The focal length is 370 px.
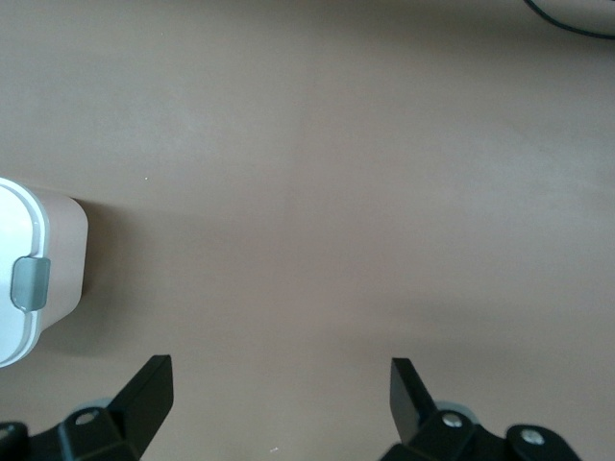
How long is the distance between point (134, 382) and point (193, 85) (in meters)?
0.541

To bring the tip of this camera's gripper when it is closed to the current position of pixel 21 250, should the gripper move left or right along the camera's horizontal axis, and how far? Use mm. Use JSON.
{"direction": "left", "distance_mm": 332}

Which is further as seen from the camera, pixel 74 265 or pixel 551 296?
pixel 551 296

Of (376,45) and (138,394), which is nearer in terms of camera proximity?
(138,394)

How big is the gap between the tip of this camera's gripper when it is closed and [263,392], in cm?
50.8

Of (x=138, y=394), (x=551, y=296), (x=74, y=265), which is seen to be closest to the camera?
(x=138, y=394)

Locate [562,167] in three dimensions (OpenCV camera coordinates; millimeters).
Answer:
(404, -103, 589)

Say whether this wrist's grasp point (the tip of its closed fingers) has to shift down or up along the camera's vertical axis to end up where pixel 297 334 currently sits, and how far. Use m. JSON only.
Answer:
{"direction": "down", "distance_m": 0.109}

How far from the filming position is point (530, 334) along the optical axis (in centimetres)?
61.4

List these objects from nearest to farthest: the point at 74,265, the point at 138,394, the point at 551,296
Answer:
the point at 138,394
the point at 74,265
the point at 551,296

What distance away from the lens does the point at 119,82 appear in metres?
0.574

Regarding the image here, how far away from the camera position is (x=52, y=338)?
0.611 metres

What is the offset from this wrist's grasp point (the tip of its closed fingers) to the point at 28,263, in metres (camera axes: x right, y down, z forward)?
(-0.325, -0.022, 0.275)

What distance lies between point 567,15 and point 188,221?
669mm

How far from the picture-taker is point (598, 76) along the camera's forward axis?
57.6 centimetres

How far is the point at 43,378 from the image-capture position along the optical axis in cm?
61.8

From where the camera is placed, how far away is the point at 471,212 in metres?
0.595

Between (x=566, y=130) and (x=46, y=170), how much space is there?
82.7 centimetres

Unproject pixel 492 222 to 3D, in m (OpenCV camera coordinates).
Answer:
(0.294, -0.016, 0.597)

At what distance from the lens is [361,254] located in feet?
1.969

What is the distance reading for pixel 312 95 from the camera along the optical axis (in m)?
0.577

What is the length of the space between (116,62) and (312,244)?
1.364 ft

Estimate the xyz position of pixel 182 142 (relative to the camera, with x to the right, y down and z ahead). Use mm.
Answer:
(-201, -141, 583)

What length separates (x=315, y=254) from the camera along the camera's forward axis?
0.600 meters

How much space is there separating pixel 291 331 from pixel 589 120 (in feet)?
1.913

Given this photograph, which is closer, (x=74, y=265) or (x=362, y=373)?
(x=74, y=265)

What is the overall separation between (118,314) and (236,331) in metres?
0.197
